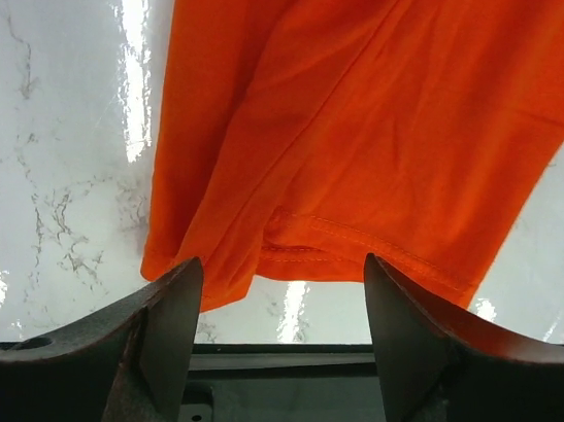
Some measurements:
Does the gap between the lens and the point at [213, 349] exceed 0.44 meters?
No
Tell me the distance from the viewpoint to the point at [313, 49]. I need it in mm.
Roughly 149 millimeters from the viewpoint.
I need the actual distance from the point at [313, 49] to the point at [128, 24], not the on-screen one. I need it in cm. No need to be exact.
7 centimeters
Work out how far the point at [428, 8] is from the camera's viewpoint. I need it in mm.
Somewhere near 158 millimeters.
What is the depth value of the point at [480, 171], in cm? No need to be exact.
Maybe 20 centimeters.
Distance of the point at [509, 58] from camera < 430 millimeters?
Yes
